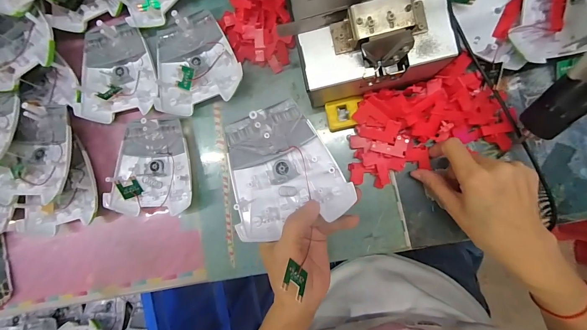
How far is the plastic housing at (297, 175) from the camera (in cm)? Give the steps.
Opposite edges: (286, 99), (329, 221)
Real size ≈ 11.2 cm
Size in the image = √((329 - 286)² + (221 - 99)²) = 129 px
Focal length ≈ 290 px
Distance from the camera = focal length × real size / size in the image = 290 × 11.2 / 129 = 25.2 cm
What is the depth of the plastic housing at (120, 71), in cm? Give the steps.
Opposite edges: (110, 20), (110, 123)
Real size ≈ 11.7 cm
Size in the image = 123 - 20 = 103 px
Distance from the camera = focal length × real size / size in the image = 290 × 11.7 / 103 = 32.9 cm
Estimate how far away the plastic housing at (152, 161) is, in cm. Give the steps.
Opposite edges: (137, 120), (137, 216)
Real size ≈ 10.9 cm
Size in the image = 216 - 120 = 96 px
Distance from the camera = focal length × real size / size in the image = 290 × 10.9 / 96 = 32.9 cm
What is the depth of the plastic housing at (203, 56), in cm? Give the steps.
Opposite edges: (191, 14), (191, 115)
Real size ≈ 11.1 cm
Size in the image = 115 - 14 = 101 px
Distance from the camera = focal length × real size / size in the image = 290 × 11.1 / 101 = 31.9 cm
